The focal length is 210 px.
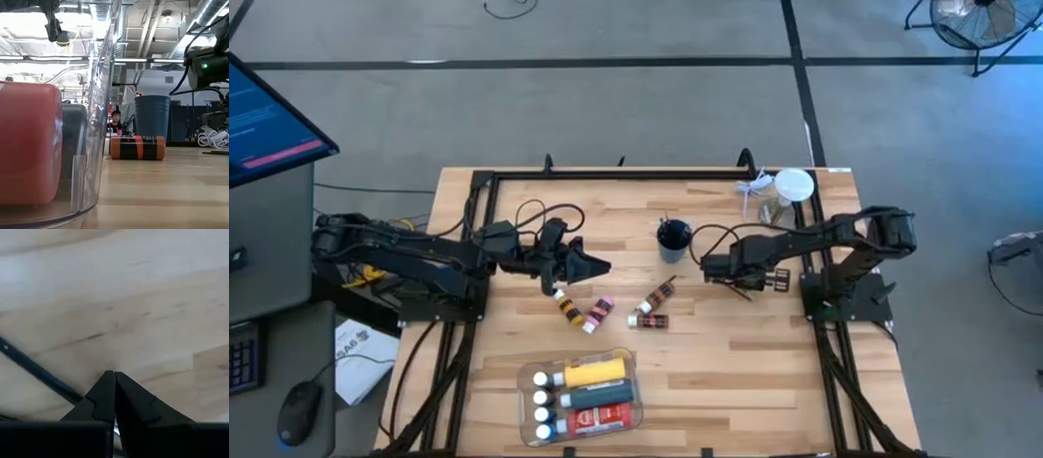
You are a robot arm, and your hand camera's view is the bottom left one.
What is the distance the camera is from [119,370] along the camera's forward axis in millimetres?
110

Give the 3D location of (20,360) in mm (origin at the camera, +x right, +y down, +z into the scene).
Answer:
(-44, 8, 91)

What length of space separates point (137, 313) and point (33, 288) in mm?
52

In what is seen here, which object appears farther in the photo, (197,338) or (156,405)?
(197,338)

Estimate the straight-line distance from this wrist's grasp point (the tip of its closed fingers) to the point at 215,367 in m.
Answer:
0.061

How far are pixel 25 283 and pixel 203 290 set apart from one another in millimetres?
91

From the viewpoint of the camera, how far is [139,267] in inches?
4.05

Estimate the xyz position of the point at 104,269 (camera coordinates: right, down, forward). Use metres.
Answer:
(-0.005, -0.035, 0.098)

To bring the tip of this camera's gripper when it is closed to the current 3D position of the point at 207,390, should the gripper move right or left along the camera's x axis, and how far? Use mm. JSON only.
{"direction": "right", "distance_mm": 55}

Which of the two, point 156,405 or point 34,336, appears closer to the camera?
point 156,405

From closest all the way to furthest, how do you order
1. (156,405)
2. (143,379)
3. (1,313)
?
(156,405), (1,313), (143,379)

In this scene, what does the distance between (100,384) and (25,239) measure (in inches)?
2.78

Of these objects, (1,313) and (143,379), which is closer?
(1,313)

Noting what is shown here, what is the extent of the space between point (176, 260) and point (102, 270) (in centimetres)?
3.9

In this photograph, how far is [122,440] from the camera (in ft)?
0.286

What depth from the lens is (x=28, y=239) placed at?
3.44 inches

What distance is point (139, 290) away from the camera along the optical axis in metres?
0.105

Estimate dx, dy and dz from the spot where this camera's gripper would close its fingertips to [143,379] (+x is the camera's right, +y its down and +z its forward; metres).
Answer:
(0.016, 0.001, 0.006)

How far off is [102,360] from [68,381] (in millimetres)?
20

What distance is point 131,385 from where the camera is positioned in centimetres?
8.7

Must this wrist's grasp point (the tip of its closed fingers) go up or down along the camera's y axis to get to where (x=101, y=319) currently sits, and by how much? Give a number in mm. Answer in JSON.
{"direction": "up", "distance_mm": 31}

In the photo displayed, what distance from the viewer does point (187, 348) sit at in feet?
0.389

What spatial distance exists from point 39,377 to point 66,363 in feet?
0.048

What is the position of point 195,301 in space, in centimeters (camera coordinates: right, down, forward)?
(4.3, -2.2, 11.4)

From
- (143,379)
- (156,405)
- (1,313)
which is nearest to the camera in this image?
(156,405)

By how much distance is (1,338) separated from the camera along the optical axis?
8.8 centimetres

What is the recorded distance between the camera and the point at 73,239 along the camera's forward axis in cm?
9.2
